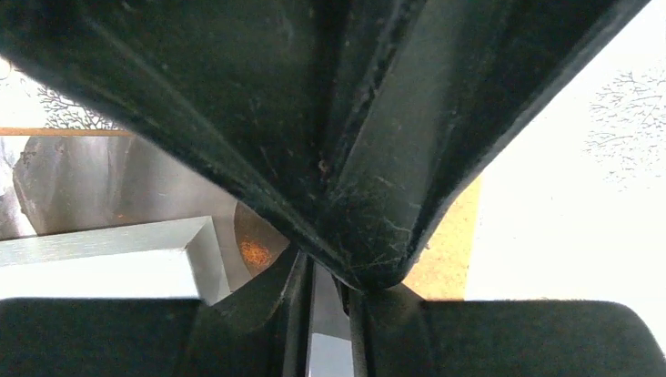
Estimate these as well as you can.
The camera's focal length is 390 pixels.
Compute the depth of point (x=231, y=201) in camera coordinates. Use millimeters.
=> around 147 mm
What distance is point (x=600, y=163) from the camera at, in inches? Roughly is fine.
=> around 6 in
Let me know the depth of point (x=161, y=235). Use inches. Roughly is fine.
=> around 5 in
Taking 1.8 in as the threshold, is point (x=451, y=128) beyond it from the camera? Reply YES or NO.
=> YES
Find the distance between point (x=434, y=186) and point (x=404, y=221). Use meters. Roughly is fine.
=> around 0.01 m
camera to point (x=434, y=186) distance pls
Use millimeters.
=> around 68 mm
